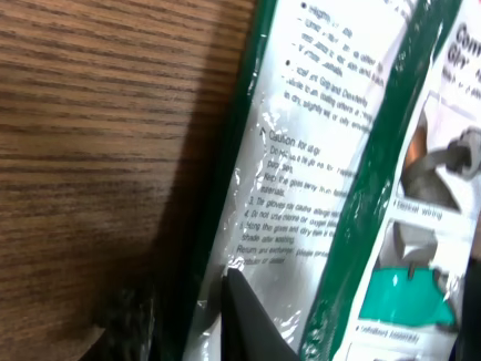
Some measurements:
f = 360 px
Operator: Per the end effector's camera, does it need to go up or down to point at the package located at (386, 315)?
Robot: Go down.
Operator: Is the package located at (386, 315) right of the gripper or left of it?
Robot: Should be right.
Operator: Along the approach vector, what's the offset from the TCP to the package located at (386, 315)?
Robot: Close to 0.025 m.
